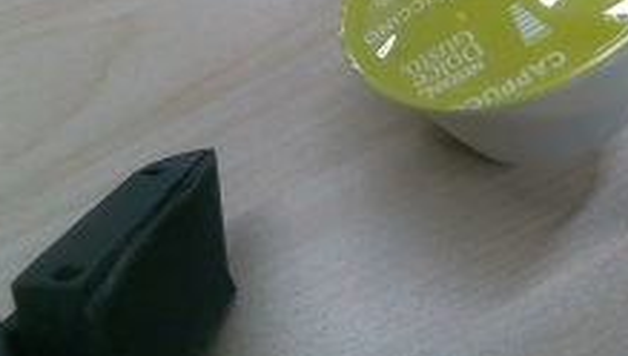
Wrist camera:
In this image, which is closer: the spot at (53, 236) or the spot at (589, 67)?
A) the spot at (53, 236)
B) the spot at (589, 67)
B
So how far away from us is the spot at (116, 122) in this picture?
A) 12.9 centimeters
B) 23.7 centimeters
A
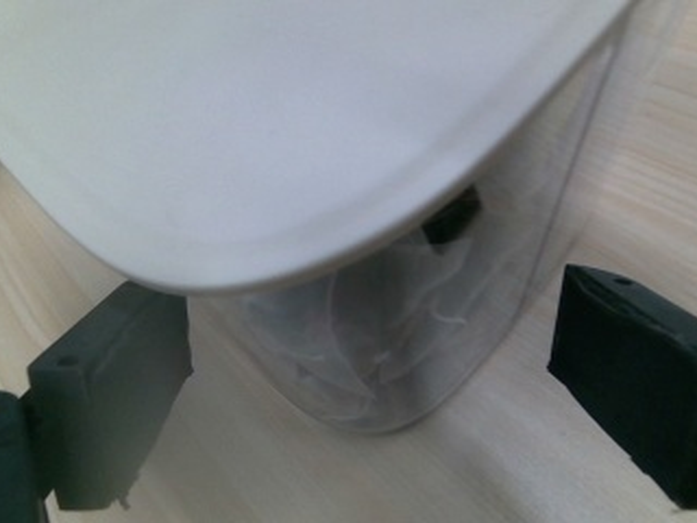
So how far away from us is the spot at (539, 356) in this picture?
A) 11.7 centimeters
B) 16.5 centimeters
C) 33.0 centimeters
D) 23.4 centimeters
B
